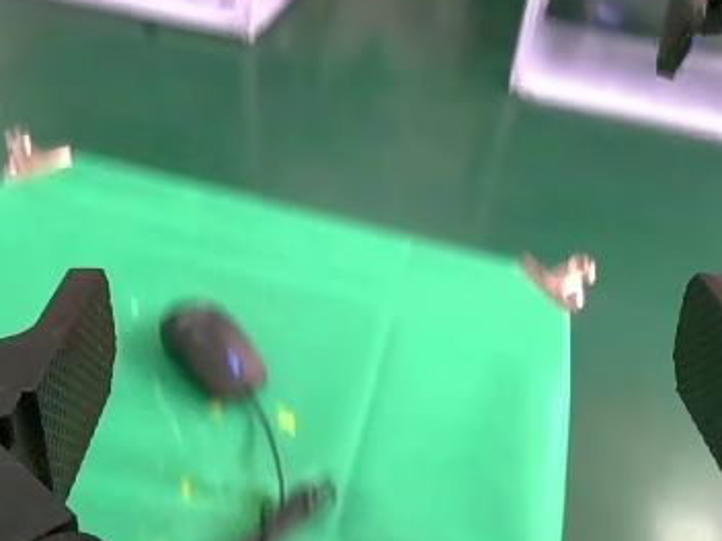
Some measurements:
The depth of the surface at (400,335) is 75.7 centimetres.
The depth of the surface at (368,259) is 82.2 centimetres.
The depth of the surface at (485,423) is 69.6 centimetres.
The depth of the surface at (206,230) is 82.4 centimetres.
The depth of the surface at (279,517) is 60.1 centimetres.
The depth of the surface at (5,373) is 12.2 centimetres.
